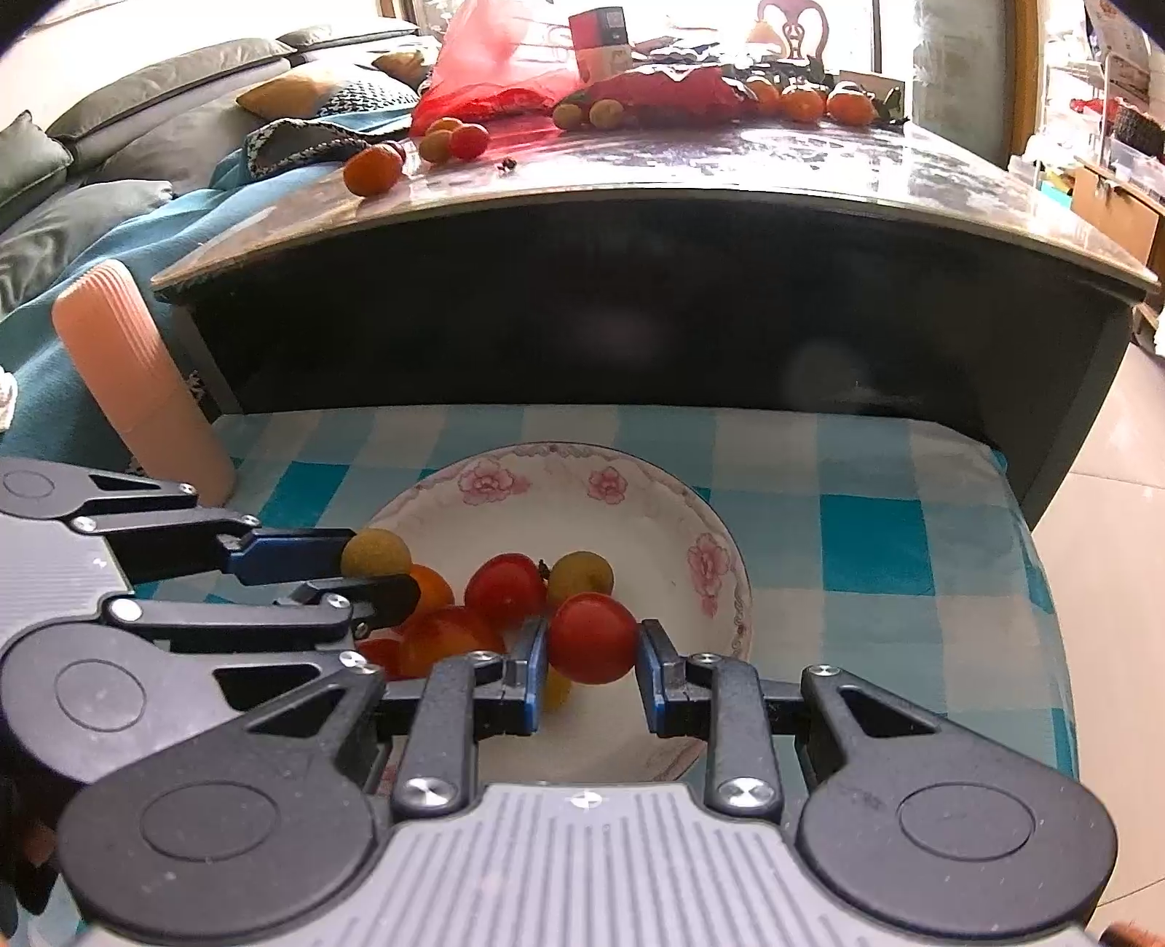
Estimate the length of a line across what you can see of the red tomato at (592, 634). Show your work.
Actual size ≈ 2.4 cm
Edge pixels: (592, 593), (592, 683)
Size in pixels = 683 − 593 = 90 px
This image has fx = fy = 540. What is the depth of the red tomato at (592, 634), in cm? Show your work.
Distance from the camera = focal length × actual size / size in pixels = 540 × 2.4 / 90 = 14.4 cm
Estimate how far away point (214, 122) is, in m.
0.772
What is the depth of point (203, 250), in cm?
31.2
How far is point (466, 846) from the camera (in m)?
0.048
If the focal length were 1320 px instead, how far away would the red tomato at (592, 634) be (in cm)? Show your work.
Distance from the camera = focal length × actual size / size in pixels = 1320 × 2.4 / 90 = 35.2 cm
